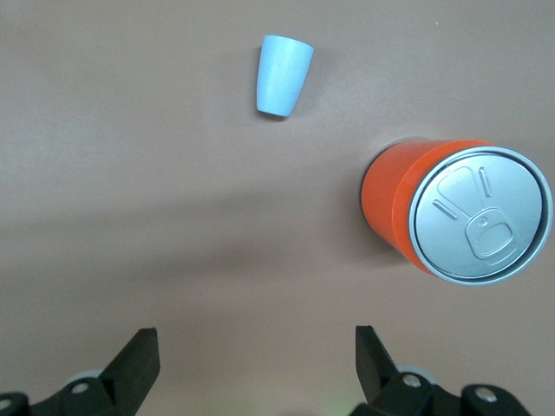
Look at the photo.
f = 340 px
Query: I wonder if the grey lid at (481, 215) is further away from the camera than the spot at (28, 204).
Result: No.
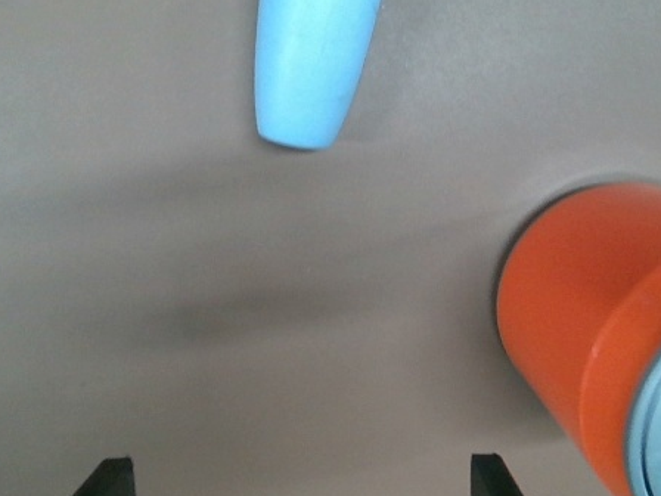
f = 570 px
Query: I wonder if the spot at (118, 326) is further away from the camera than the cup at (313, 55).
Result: Yes.
